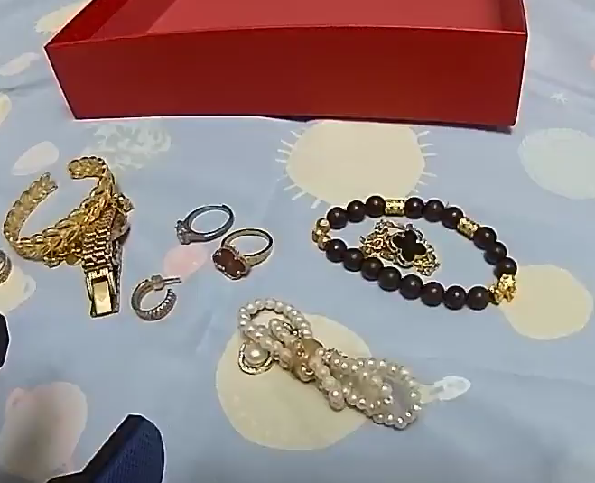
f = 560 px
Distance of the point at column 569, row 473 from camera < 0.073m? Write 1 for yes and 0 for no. 0
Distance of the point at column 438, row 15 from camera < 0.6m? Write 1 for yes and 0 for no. 1
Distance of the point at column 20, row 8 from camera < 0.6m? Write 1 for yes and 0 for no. 1
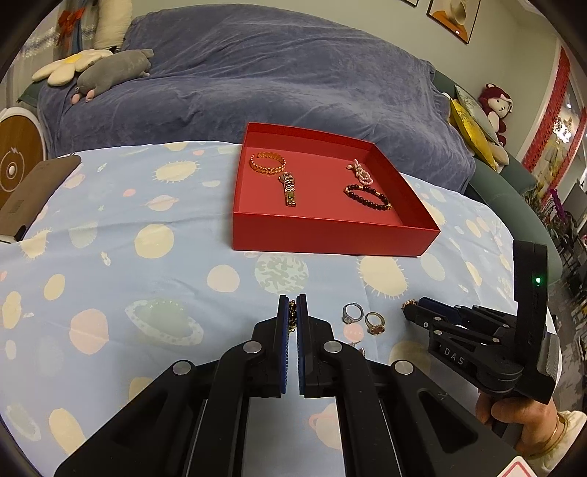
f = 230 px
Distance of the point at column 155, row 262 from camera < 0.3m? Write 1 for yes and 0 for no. 1
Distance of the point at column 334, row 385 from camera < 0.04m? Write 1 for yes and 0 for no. 0
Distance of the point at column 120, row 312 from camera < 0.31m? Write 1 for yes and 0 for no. 1
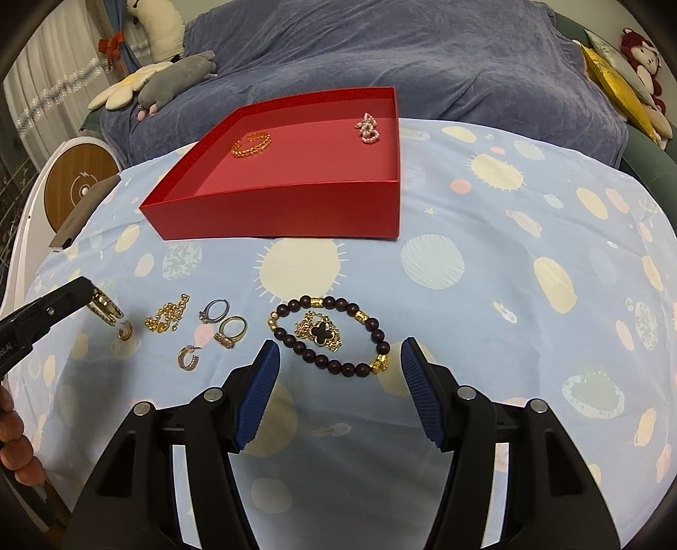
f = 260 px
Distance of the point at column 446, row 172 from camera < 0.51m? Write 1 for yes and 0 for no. 1
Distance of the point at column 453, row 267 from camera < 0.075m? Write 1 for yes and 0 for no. 0
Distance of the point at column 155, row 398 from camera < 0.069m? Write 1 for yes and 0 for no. 0
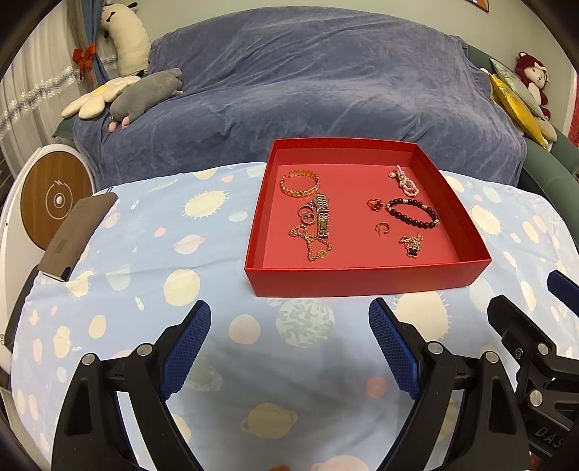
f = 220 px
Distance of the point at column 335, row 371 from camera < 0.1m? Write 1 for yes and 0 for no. 0
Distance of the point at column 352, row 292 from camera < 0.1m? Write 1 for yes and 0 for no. 0
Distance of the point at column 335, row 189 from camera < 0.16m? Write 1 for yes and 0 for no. 0
